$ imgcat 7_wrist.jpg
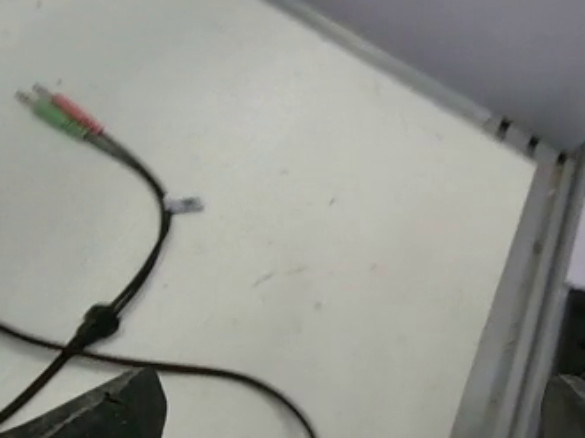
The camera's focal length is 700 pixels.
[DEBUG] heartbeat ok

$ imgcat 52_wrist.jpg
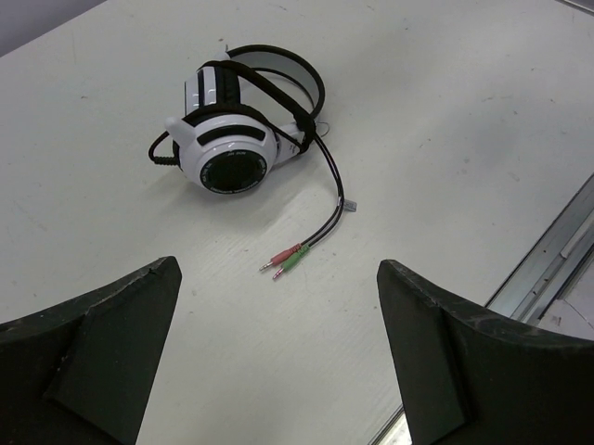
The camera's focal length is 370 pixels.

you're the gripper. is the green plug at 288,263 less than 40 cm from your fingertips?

Yes

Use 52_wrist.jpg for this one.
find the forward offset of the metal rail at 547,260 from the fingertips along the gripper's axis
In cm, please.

11.8 cm from the fingertips.

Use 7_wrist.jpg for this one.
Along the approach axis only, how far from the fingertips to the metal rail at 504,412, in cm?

Roughly 15.3 cm.

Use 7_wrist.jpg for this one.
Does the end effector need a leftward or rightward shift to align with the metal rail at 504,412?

The metal rail at 504,412? right.

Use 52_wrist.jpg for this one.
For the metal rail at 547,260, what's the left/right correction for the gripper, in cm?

I'd say 25.7 cm to the right.

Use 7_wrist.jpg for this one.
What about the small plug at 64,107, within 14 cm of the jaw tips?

No

